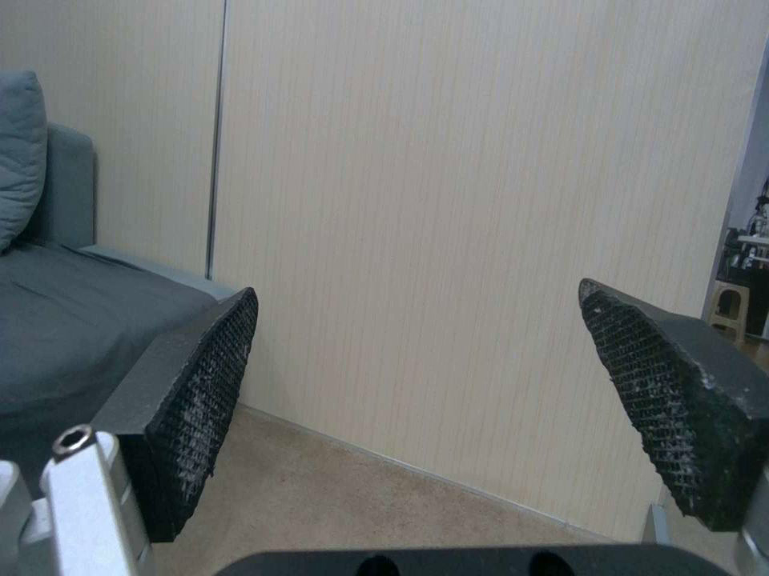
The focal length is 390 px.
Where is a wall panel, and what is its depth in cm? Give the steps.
Position in the image: (480, 200)
Endpoints: (216, 244), (709, 269)
Size in the image = sqrt((709 - 216)**2 + (269 - 244)**2) = 494 px
True size ~ 128.3 cm
Distance from the camera = focal length * true size / size in the image = 390 * 128.3 / 494 = 101.3 cm
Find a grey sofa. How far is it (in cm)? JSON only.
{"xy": [72, 335], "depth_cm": 71.5}
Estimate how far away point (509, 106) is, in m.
0.941
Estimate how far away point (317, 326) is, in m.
1.139
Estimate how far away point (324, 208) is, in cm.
108.9
